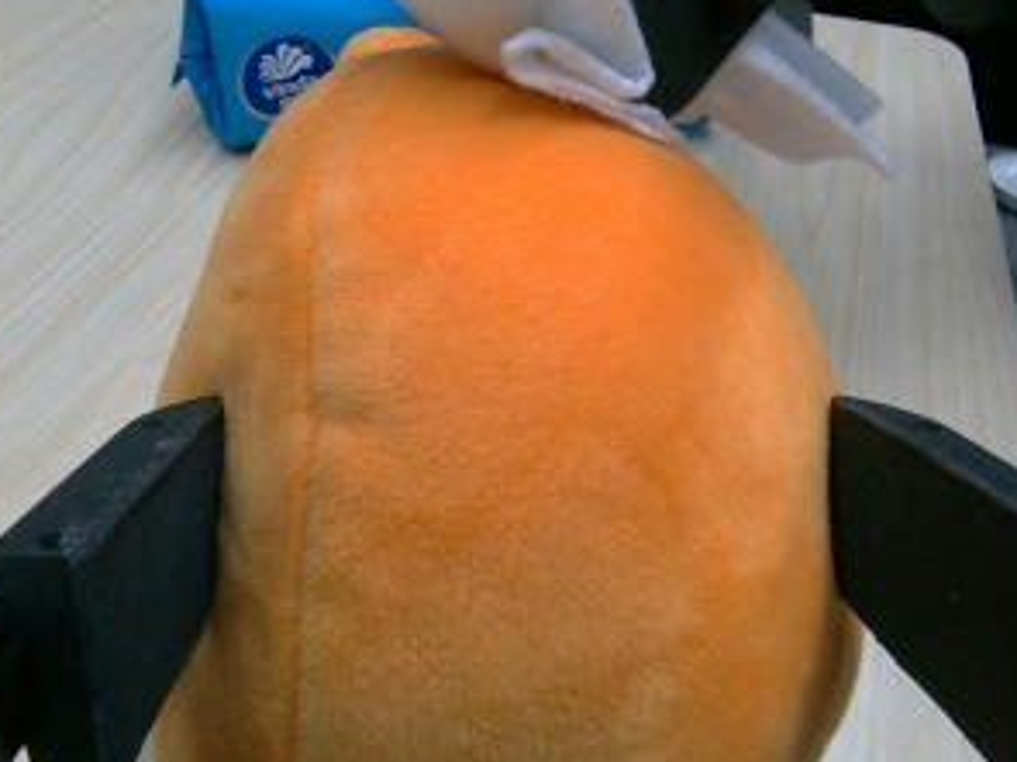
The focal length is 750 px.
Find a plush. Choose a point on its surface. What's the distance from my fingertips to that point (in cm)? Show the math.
Where the fingertips would meet: pixel (522, 436), depth ≈ 11.4 cm
Plush: pixel (501, 343), depth ≈ 7.3 cm
Ahead = object depth − fingertip depth = 7.3 − 11.4 = -4.1 cm
Right of the fingertips ≈ -0.5 cm
Down from the fingertips ≈ -1.2 cm
Distance = √(ahead² + right² + down²) = √((-4.1)² + (-0.5)² + (-1.2)²) = 4.3 cm
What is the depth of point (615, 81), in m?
0.093
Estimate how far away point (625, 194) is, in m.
0.091
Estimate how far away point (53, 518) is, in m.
0.063
